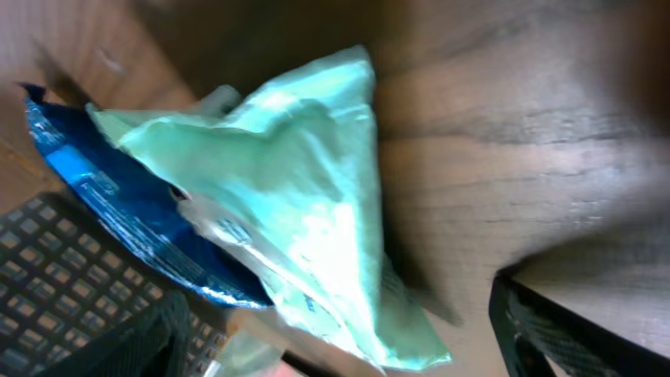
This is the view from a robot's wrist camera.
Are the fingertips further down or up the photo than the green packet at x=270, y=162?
down
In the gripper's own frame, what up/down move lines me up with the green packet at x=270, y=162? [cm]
4.2 cm up
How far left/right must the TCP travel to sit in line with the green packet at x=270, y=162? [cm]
1.5 cm to the left
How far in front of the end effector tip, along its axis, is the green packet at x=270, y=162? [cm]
0.6 cm
